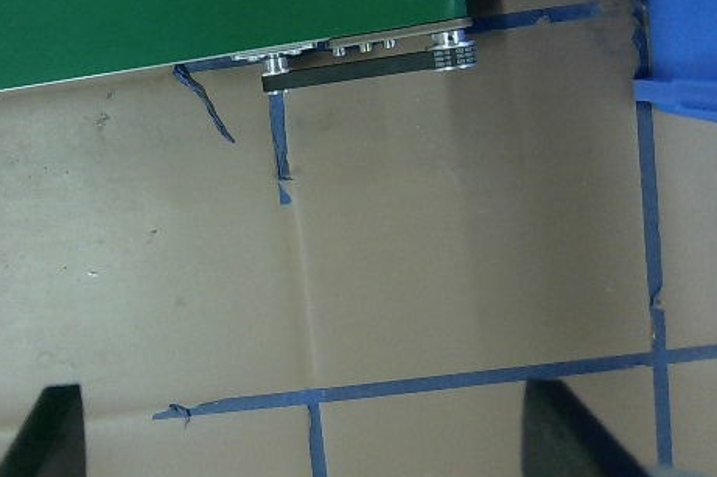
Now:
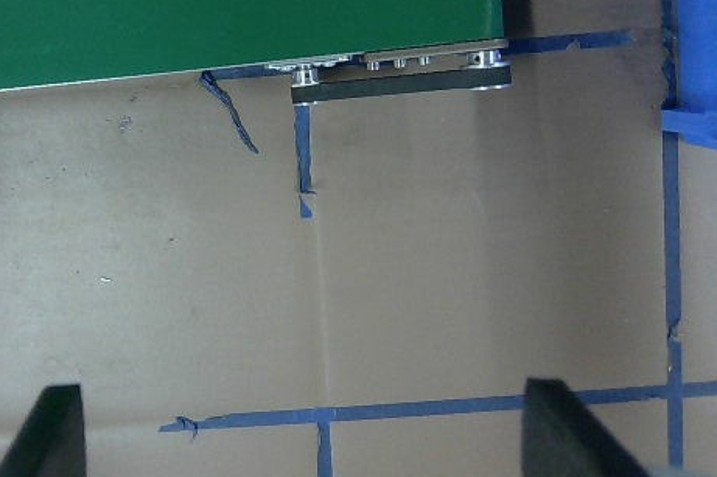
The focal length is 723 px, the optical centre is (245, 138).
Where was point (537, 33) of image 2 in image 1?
[506, 9]
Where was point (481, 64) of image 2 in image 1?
[446, 44]
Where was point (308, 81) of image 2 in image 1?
[278, 69]
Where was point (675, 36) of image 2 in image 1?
[645, 5]
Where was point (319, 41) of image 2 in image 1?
[285, 29]
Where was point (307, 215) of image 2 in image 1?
[286, 201]
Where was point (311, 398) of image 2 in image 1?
[300, 380]
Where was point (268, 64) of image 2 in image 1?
[236, 55]
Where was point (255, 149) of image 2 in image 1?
[232, 139]
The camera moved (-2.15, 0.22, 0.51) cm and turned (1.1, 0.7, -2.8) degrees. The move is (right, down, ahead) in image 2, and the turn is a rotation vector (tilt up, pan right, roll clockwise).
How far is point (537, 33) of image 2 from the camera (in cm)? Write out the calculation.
Match in image 1: (506, 9)
Lens distortion: small
With the camera's turn undone = (506, 9) rotated by (-1.1, -0.7, 2.8) degrees = (501, 36)
Disparity in x = 501 − 537 = -36 px
Pixels from centre = 501 − 245 = 256 px
Depth = (focal length × move right − pixels from centre × move ahead) / disparity = (723 × (-2.15) − 256 × 0.51) / (-36) = (-1554.45 − 130.56) / (-36) = -1685.01 / (-36) = 46.8 cm
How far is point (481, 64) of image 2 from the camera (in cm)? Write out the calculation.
Match in image 1: (446, 44)
Lens distortion: small
With the camera's turn undone = (446, 44) rotated by (-1.1, -0.7, 2.8) degrees = (440, 68)
Disparity in x = 440 − 481 = -41 px
Pixels from centre = 440 − 245 = 195 px
Depth = (focal length × move right − pixels from centre × move ahead) / disparity = (723 × (-2.15) − 195 × 0.51) / (-41) = (-1554.45 − 99.45) / (-41) = -1653.9 / (-41) = 40.3 cm
